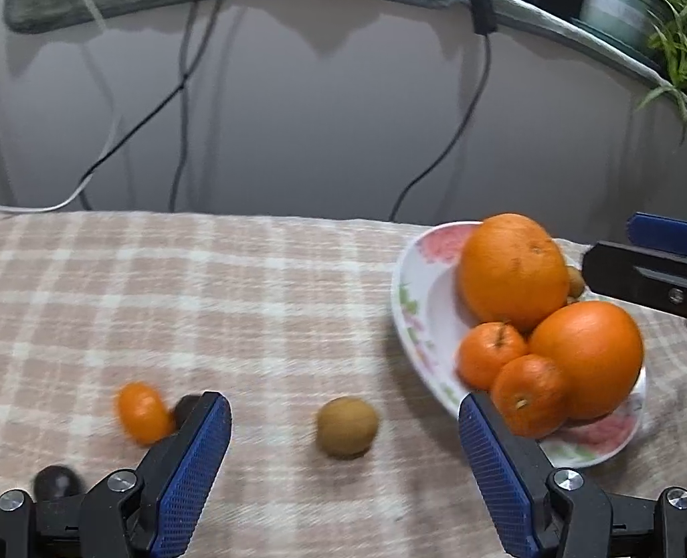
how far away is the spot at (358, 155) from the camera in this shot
Estimated at 43.0 centimeters.
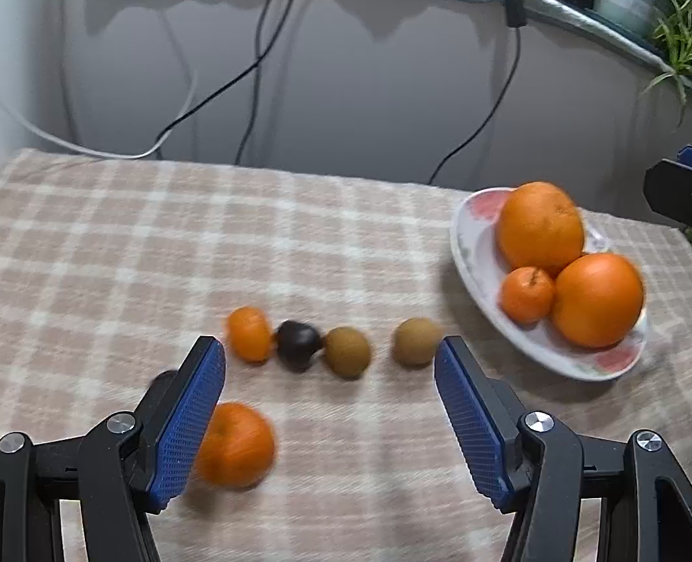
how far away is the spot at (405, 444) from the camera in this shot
Estimated at 19.5 centimeters.
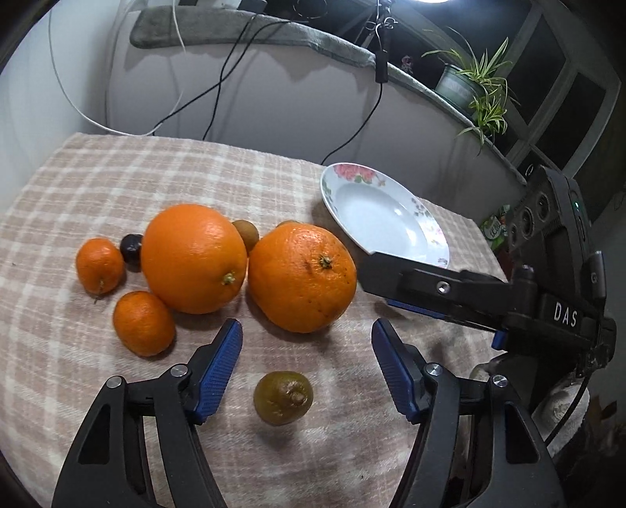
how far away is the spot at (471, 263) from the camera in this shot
Estimated at 34.2 centimeters.
